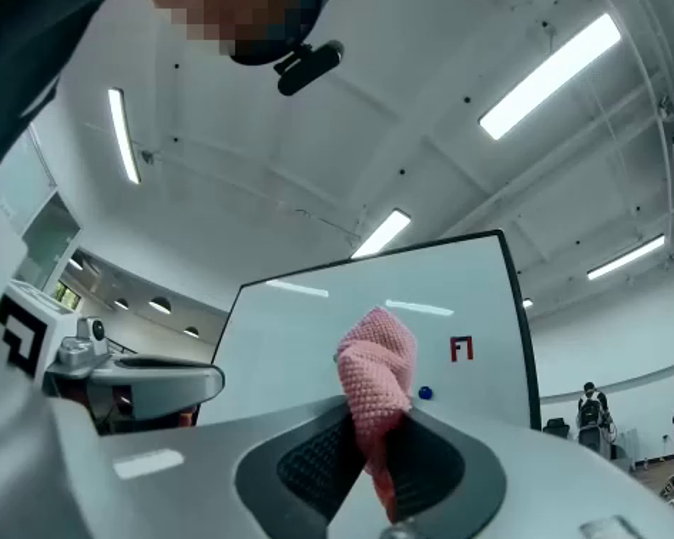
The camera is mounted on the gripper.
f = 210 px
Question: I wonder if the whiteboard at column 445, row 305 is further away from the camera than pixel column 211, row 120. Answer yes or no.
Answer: no

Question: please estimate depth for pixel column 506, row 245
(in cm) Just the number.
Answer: 45

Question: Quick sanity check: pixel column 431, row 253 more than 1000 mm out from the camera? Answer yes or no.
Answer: no

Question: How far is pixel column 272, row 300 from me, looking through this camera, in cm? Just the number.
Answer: 90

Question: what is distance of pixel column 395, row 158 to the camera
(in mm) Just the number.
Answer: 2308

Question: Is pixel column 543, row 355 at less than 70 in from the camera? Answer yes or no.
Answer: no

